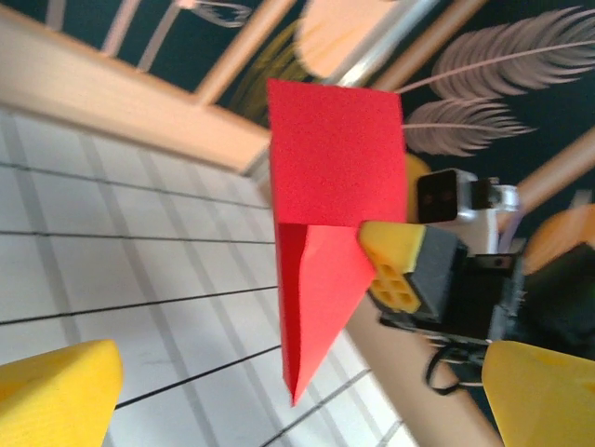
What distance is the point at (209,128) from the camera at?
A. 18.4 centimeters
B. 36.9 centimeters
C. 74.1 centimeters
C
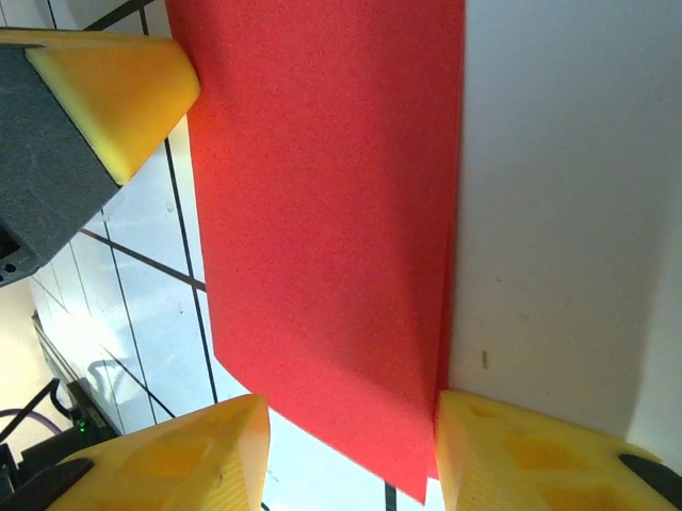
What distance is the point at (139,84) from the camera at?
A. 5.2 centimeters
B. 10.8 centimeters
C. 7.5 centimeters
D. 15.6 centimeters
B
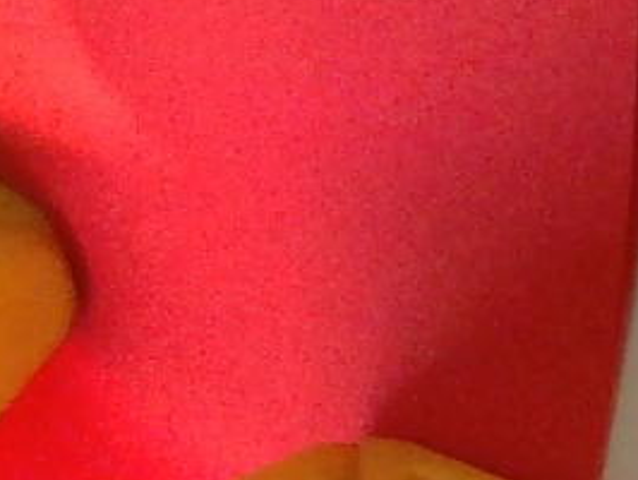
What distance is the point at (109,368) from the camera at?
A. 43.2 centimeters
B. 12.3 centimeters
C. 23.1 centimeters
B
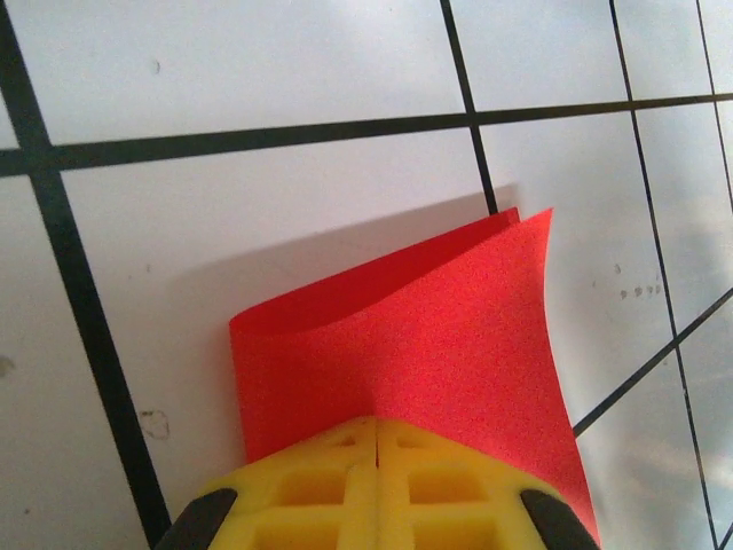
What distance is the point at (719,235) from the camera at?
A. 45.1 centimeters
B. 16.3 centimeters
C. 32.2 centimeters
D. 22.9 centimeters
D
